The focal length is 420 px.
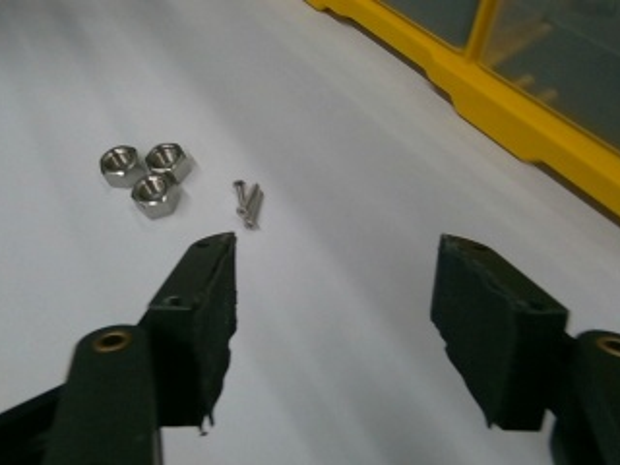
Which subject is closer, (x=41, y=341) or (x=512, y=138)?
(x=41, y=341)

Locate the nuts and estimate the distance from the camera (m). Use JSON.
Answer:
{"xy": [146, 175], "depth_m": 0.224}

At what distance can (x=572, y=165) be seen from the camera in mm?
207

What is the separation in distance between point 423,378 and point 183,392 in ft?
0.41

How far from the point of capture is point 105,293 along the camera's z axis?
0.20 metres

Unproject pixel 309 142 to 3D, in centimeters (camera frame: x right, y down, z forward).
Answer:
(-0.1, -5.3, 24.6)

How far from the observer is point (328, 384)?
17.2 centimetres

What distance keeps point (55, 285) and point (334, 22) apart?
0.837 ft

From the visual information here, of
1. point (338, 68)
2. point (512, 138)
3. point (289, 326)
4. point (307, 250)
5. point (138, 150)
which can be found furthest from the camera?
point (338, 68)

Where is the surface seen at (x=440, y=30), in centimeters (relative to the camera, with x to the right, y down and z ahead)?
(7.5, -11.7, 24.5)

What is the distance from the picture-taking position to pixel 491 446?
0.516 ft

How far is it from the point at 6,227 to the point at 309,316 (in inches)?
6.88

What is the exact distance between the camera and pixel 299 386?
17.2cm

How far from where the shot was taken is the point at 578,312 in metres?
0.18

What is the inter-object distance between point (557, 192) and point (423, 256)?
0.08 m

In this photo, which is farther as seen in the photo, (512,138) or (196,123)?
(196,123)

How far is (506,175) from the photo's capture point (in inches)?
8.87

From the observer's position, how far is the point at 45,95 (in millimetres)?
284
